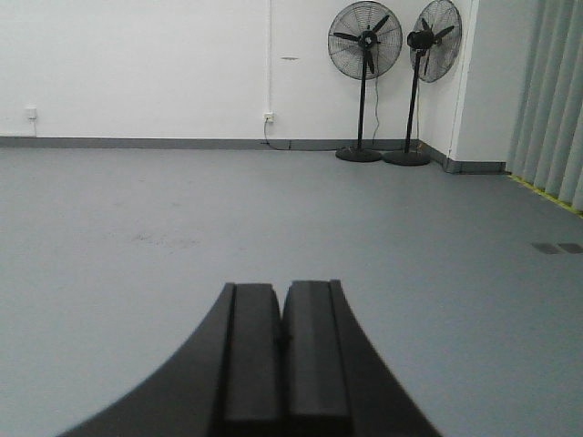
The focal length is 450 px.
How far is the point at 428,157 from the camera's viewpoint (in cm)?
373.0

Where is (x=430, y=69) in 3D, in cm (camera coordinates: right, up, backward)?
(120.2, 104.3, -364.0)

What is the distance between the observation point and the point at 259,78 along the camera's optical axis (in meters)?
3.835

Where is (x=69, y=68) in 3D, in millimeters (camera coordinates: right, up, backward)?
(-1757, 1081, -3750)

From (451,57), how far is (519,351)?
2451mm

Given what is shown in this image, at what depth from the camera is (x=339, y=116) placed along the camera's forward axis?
12.980ft

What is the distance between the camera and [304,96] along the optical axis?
12.772ft

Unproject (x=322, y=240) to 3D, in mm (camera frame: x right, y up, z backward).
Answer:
(207, -215, -2287)

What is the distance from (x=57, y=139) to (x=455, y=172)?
10.867 feet

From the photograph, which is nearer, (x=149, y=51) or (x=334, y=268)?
(x=334, y=268)

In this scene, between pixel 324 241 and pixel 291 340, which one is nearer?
pixel 291 340

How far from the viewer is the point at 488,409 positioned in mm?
1276

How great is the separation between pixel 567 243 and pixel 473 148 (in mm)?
1192

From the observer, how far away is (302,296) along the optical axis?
0.402ft

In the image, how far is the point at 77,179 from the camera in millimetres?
3138

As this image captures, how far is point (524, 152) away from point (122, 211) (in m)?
2.689

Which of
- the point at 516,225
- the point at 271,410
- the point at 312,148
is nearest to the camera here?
the point at 271,410

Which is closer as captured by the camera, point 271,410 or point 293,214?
point 271,410

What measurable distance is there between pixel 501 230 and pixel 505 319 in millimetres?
877

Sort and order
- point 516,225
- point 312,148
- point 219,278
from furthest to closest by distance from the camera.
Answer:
point 312,148 → point 516,225 → point 219,278

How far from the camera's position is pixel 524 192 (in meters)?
2.992

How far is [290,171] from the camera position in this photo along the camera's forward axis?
11.154ft

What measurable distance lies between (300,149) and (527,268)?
232.8 centimetres
